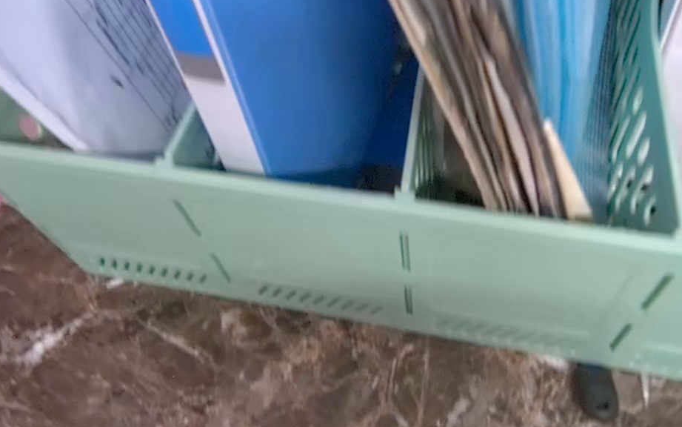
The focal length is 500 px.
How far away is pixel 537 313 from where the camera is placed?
17.5 centimetres

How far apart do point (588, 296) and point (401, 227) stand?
2.62 inches

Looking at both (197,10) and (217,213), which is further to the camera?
(217,213)

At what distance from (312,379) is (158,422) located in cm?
6.4

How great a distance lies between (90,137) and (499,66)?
0.469 feet

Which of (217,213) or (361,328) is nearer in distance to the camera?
(217,213)

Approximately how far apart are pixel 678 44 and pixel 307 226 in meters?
0.147

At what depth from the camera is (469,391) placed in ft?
0.665

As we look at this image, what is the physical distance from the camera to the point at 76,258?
0.247m

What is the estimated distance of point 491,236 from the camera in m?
0.144

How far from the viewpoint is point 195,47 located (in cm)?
13.7

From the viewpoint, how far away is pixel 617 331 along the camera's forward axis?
171 millimetres

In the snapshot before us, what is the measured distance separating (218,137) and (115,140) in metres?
0.049

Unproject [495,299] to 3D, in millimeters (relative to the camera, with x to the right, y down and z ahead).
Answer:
(57, 29, 175)

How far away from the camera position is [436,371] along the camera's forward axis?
209 mm

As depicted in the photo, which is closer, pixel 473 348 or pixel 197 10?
pixel 197 10

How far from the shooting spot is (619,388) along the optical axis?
0.192 meters

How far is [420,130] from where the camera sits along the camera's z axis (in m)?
0.165

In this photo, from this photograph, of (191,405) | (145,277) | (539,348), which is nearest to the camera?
(539,348)

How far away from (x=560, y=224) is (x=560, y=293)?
36 mm

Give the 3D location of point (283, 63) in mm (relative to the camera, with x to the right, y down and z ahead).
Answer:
(-17, -45, 161)

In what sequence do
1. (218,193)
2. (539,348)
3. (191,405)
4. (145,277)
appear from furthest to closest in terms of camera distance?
(145,277), (191,405), (539,348), (218,193)

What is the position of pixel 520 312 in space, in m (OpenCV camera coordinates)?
(0.067, 0.034, 0.177)
